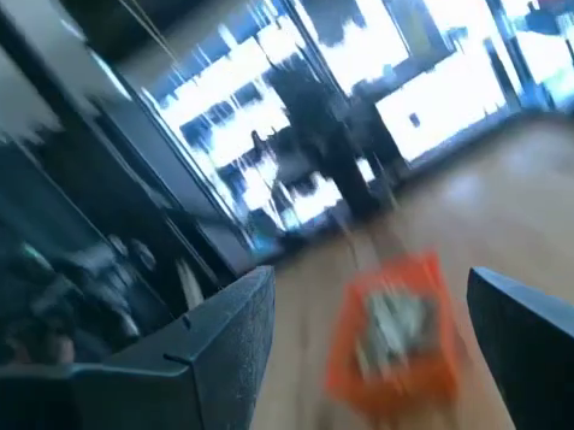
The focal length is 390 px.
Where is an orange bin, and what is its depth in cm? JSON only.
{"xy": [420, 383], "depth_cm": 29.7}
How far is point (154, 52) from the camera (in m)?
0.851
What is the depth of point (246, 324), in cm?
8.1
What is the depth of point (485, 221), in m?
0.532
